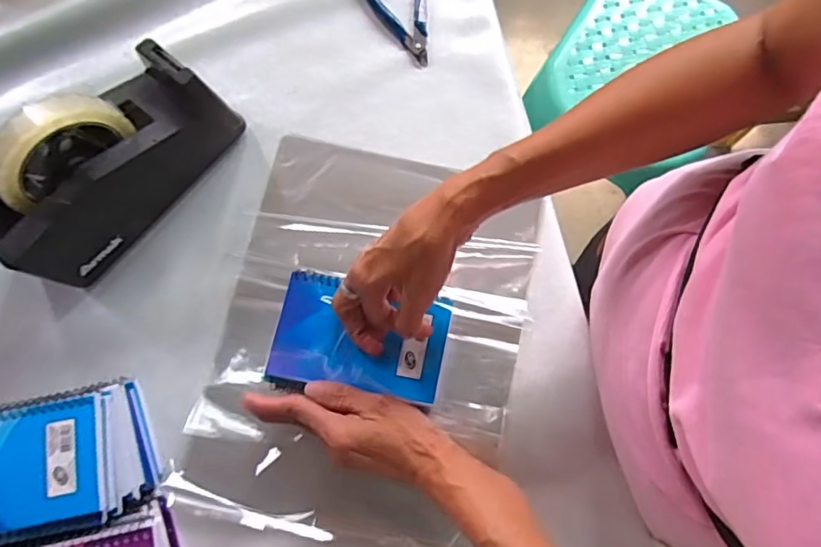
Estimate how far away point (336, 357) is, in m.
0.428
